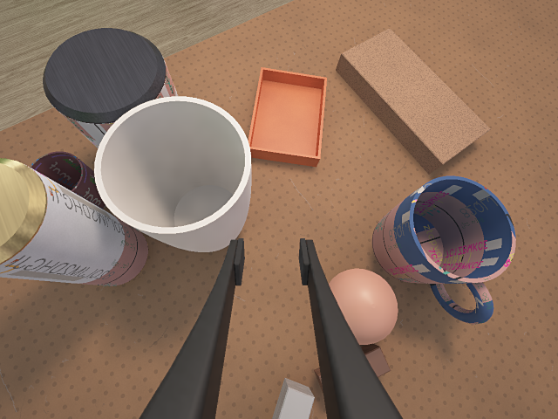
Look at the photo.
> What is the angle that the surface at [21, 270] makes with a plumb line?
about 0 degrees
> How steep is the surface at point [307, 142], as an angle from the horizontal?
about 0 degrees
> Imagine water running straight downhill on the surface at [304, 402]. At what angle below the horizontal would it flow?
about 0 degrees
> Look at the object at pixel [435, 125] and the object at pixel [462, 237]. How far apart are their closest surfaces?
about 2 inches
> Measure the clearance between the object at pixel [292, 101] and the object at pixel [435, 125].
about 1 inch
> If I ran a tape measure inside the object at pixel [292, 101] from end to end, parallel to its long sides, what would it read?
about 4 inches
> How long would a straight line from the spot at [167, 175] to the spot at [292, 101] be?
about 6 inches
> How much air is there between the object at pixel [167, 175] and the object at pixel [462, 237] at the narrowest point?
about 4 inches
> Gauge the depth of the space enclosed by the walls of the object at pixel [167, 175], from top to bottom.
about 4 inches
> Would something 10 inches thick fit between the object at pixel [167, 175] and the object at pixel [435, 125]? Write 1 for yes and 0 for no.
0
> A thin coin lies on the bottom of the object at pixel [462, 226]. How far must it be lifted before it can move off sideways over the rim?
about 3 inches
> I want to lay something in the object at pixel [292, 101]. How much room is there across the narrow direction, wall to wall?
about 3 inches
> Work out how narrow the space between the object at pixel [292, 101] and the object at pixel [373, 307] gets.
about 4 inches
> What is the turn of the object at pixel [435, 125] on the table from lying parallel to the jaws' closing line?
about 55 degrees
